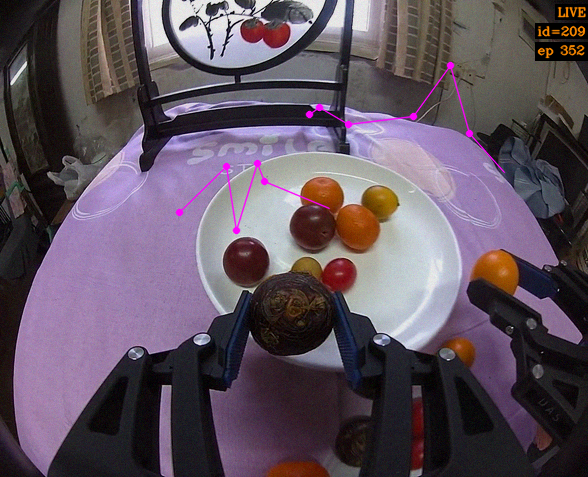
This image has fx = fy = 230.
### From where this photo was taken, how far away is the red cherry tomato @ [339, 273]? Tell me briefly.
It's about 17.0 centimeters away.

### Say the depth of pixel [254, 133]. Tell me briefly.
Approximately 37.1 centimeters.

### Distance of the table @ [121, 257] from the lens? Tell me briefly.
It's about 20.2 centimeters away.

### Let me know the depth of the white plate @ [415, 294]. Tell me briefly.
18.2 centimeters or so.

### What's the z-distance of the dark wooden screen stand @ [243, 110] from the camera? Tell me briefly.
Estimated at 33.8 centimeters.

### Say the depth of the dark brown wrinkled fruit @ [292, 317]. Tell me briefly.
9.9 centimeters.

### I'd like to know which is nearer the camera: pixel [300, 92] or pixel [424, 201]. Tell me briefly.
Pixel [424, 201], by the look of it.

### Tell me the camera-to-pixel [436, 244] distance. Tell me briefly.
Depth: 20.6 centimeters.

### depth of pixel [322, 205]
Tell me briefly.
It's about 21.4 centimeters away.

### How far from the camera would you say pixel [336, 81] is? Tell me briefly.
Roughly 29.3 centimeters from the viewpoint.

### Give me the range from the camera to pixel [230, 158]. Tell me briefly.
The depth is 31.6 centimeters.

